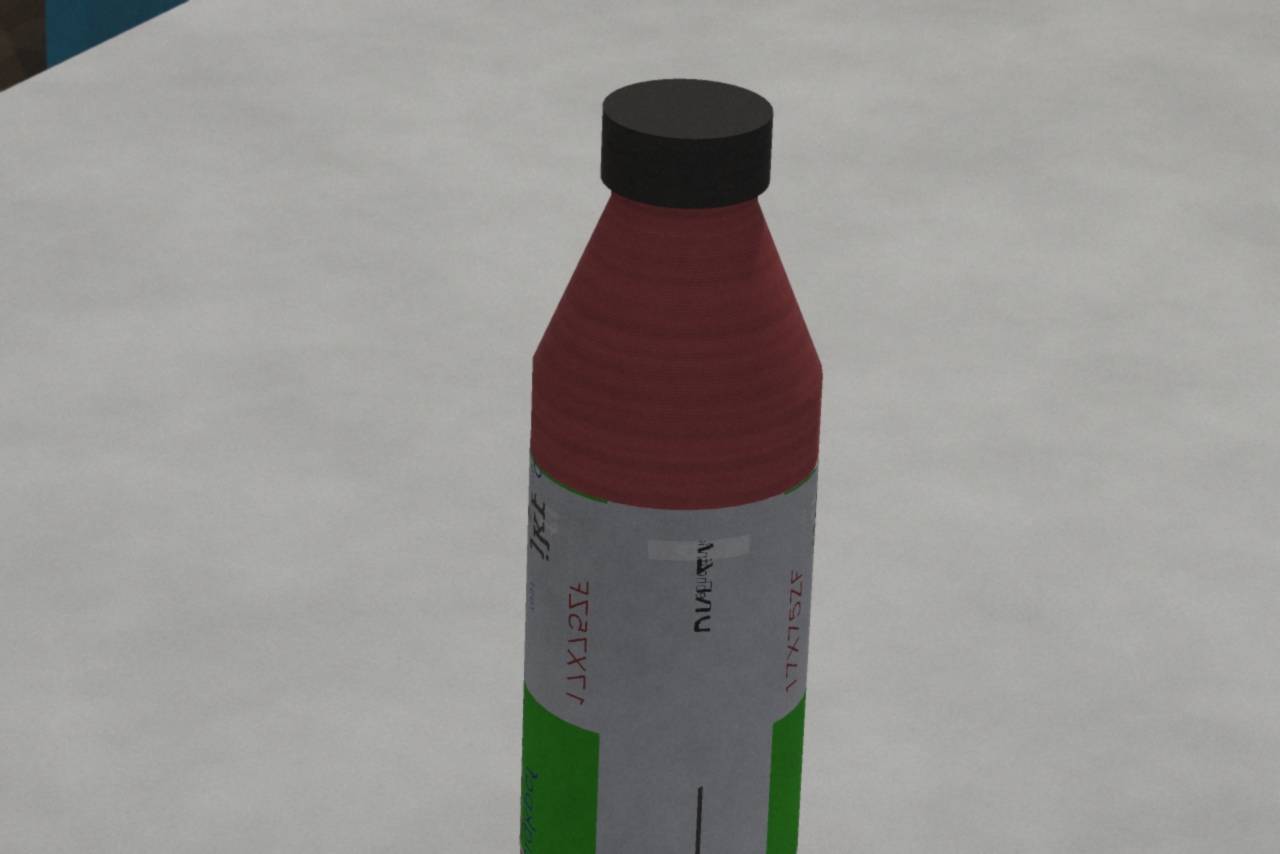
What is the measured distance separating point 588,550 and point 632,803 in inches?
1.96

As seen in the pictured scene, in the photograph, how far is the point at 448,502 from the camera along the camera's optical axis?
3.366ft

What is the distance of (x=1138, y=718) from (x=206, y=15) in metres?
0.474

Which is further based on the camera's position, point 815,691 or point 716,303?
point 815,691

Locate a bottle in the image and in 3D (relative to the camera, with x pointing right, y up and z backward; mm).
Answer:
[671, 502], at (6, -13, -801)

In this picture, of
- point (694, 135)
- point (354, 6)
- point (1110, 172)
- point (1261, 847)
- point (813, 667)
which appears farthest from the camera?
point (354, 6)

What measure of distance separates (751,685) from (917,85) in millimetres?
488

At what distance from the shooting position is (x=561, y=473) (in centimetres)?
80.9

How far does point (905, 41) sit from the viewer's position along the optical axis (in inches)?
51.87

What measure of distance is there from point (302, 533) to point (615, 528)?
216 millimetres

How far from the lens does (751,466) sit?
0.802 meters

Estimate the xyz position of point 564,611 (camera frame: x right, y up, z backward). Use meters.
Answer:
(-0.014, -0.033, -0.819)

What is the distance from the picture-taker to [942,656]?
965 millimetres

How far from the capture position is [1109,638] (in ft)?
3.200

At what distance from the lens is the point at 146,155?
121.5 cm

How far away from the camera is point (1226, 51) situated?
51.92 inches

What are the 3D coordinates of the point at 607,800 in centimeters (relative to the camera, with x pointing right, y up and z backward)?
(-0.6, -6.8, -82.8)

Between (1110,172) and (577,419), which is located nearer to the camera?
(577,419)
